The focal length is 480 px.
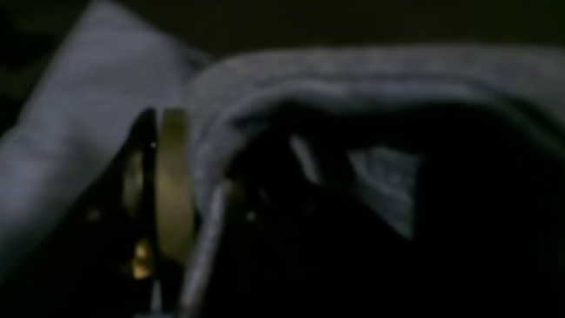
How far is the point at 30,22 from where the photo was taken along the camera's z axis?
32.0cm

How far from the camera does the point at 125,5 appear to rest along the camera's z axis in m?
0.30

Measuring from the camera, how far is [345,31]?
0.27 metres

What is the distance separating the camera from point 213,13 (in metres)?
0.29

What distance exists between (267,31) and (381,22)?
0.06 m

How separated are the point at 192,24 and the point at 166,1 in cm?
2.8

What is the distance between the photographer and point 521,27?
0.25 meters

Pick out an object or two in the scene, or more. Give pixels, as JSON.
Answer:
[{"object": "t-shirt", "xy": [72, 121]}]

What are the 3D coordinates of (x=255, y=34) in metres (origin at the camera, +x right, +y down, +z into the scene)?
(-0.017, -0.072, 0.278)

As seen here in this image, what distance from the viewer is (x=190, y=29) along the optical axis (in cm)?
28.8

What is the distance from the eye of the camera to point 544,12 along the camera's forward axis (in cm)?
24.9

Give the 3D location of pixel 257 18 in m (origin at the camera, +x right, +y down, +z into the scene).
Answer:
(-0.016, -0.082, 0.281)

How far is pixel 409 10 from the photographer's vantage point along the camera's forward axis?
26.3 cm
